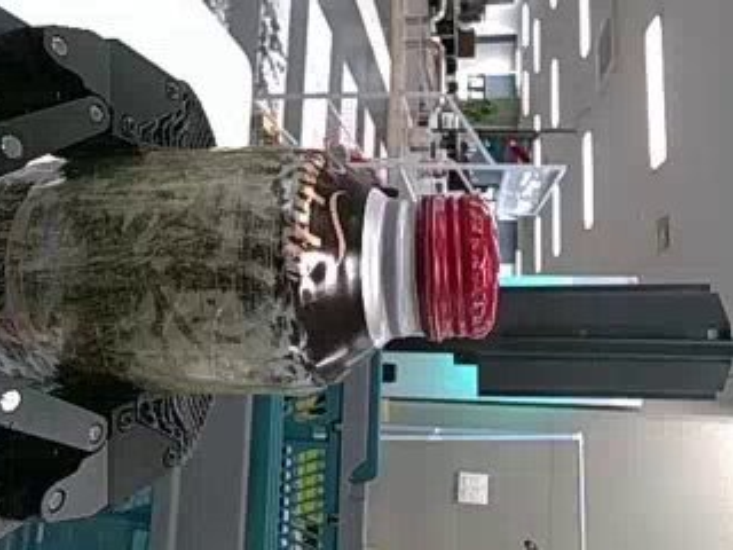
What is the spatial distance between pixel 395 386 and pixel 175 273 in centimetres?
217.9

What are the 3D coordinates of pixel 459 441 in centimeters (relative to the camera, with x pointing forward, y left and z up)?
(214.3, -40.7, -72.5)

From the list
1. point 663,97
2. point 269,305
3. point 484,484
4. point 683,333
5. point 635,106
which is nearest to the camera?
point 269,305

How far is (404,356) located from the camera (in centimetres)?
224.3

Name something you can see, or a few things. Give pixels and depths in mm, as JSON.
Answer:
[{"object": "bottle", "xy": [337, 276], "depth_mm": 121}]

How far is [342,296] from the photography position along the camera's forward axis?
122 millimetres

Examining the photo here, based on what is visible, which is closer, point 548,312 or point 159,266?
point 159,266

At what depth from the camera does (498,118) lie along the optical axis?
7.069 meters

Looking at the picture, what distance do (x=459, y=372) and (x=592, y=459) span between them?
0.650 meters

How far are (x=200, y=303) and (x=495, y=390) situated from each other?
149.3cm

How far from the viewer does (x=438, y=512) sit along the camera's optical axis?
2.119 meters

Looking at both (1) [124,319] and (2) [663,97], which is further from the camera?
(2) [663,97]

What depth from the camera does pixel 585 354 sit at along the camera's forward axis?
4.456ft

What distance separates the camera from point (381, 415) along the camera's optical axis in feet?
7.267

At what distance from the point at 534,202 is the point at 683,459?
1.212m

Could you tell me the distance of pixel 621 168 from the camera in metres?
4.751

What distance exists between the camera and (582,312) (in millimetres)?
1432

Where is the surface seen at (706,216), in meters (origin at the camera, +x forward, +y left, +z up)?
(3.191, -2.303, 0.396)
